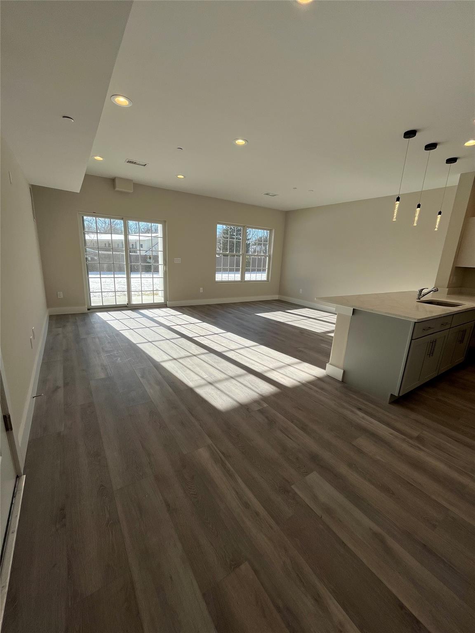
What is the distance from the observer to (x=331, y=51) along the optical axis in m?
1.77

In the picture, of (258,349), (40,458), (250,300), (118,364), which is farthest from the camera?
(250,300)

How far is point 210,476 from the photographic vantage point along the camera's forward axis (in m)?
1.60

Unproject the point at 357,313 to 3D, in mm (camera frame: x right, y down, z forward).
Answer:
(1306, -29, 2732)

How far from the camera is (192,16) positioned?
154 cm

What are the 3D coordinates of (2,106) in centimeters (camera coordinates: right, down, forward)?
(-170, -152, 181)

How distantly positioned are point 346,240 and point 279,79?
191 inches

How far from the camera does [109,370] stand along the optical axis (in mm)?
2932

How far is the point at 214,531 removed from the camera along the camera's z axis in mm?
1281

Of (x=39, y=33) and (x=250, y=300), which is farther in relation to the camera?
(x=250, y=300)

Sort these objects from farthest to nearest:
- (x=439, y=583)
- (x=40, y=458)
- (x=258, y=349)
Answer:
(x=258, y=349) > (x=40, y=458) > (x=439, y=583)

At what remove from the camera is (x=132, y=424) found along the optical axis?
2.05 m

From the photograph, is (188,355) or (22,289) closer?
(22,289)

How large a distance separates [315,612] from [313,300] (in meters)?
6.85

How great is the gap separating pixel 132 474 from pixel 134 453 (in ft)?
0.56

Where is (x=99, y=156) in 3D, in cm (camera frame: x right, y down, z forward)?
(-219, -253, 396)

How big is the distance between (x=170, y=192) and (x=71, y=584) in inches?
253

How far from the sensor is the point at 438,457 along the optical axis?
1.84 metres

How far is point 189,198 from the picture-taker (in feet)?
20.4

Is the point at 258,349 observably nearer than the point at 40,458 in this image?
No

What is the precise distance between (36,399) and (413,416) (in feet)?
11.4

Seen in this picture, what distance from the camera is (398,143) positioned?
304cm

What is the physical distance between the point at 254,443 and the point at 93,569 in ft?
3.63
